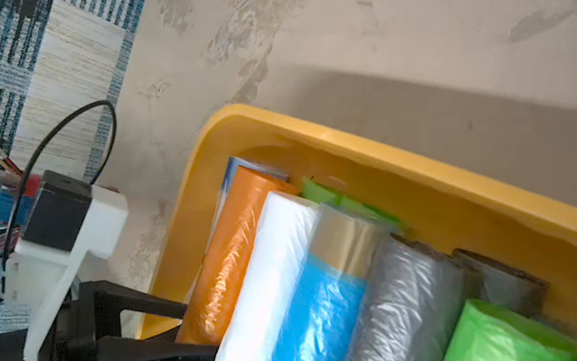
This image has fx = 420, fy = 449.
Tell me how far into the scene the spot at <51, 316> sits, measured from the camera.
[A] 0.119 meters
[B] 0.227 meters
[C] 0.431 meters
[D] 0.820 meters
B
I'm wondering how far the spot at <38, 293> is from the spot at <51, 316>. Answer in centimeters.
1.5 centimeters
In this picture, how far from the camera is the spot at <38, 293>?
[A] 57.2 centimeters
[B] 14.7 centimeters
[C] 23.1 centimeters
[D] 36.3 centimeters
C
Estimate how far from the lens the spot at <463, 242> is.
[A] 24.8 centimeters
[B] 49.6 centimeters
A
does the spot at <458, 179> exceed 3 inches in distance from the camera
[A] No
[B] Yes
B
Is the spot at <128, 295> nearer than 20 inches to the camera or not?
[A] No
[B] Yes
B
